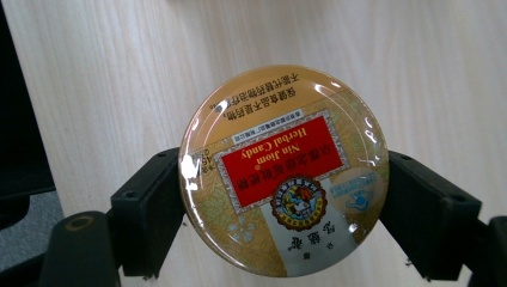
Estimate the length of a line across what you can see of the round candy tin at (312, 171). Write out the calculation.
Real size ≈ 6.7 cm
Edge pixels: (181, 171), (388, 171)
Apparent size = 388 - 181 = 207 px
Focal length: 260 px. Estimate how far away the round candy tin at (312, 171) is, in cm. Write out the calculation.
Distance = focal length * real size / apparent size = 260 * 6.7 / 207 = 8.4 cm
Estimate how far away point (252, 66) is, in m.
0.192
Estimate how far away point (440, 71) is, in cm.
21.1
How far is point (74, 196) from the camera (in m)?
0.180
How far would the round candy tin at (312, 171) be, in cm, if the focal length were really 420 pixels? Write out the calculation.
Distance = focal length * real size / apparent size = 420 * 6.7 / 207 = 13.6 cm
